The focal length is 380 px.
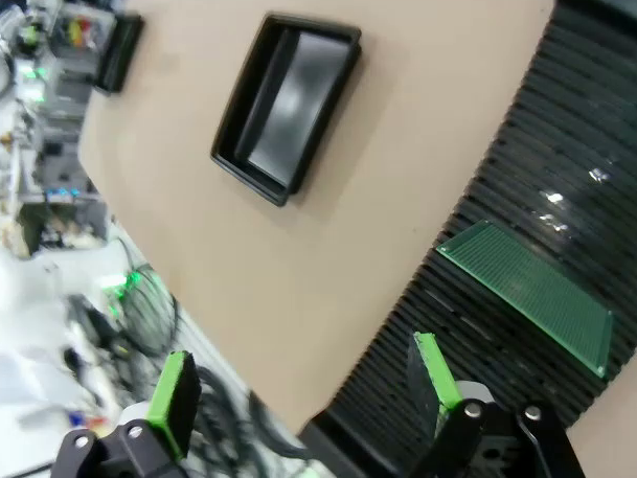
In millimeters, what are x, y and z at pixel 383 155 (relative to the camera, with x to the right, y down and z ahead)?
(58, -76, 334)

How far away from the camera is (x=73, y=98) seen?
203.8 cm

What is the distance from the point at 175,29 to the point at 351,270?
1.689ft

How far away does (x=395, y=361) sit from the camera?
0.307 metres

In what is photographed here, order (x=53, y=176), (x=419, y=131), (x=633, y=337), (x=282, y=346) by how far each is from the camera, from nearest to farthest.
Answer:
(x=633, y=337) → (x=419, y=131) → (x=282, y=346) → (x=53, y=176)

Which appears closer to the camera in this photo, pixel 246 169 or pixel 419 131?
pixel 419 131

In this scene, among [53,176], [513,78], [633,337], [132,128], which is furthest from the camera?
[53,176]

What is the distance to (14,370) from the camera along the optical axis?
2.727 ft

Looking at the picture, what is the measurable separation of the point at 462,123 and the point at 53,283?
0.885 metres

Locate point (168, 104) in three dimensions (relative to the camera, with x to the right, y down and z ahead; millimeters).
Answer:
(-239, -218, 551)

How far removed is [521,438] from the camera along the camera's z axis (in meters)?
0.081

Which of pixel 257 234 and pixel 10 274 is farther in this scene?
pixel 10 274

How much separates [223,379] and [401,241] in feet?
1.783

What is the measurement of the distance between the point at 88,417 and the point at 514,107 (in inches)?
54.37

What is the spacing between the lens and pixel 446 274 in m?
0.280

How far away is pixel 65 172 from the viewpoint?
102.72 inches

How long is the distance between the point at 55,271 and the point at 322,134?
748 millimetres

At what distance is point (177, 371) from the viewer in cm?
11.5

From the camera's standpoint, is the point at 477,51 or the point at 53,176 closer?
the point at 477,51

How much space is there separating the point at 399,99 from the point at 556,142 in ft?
0.480

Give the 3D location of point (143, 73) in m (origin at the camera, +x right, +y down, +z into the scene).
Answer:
(-0.325, -0.311, 0.611)

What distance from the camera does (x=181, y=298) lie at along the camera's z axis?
53.0cm

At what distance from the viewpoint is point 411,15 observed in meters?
0.308
